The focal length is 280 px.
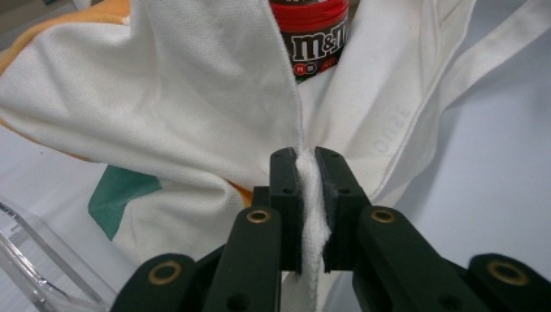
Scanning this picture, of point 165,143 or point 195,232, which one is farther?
point 195,232

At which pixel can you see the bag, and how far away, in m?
(194, 98), 0.110 m

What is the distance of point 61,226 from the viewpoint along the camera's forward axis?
0.576 feet

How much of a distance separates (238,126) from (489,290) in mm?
92

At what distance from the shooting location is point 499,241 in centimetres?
14.1

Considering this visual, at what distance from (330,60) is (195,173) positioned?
5.27 inches

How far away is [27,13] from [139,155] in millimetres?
1447

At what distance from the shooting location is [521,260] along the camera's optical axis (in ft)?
0.443

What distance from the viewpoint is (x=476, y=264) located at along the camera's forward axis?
2.29 inches

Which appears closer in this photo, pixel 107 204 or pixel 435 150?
pixel 107 204

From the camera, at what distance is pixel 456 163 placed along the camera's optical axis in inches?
6.74

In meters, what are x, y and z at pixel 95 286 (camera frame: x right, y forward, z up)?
(-0.097, 0.150, -0.070)

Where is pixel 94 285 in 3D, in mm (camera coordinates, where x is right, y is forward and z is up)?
(-98, 150, -70)

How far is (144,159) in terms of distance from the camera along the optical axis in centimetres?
12.1

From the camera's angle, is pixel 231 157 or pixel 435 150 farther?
pixel 435 150

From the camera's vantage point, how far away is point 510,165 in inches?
6.54

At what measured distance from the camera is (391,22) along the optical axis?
21.0 cm
